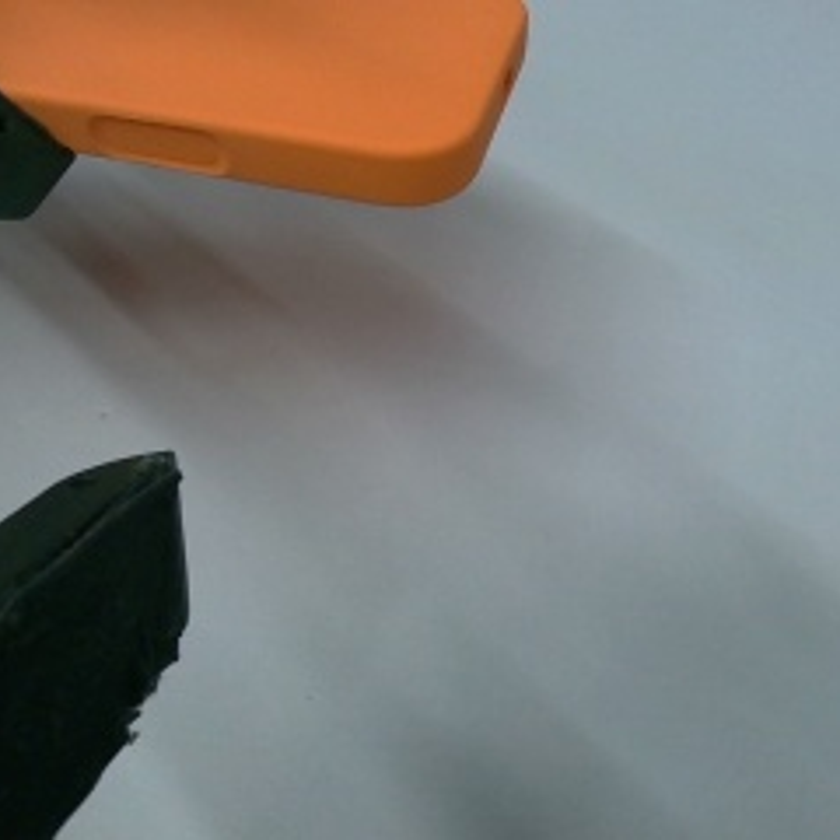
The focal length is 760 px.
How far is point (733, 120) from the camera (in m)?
0.268
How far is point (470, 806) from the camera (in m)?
0.136
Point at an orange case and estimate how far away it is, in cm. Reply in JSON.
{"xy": [334, 96], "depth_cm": 13.8}
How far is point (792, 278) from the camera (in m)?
0.219
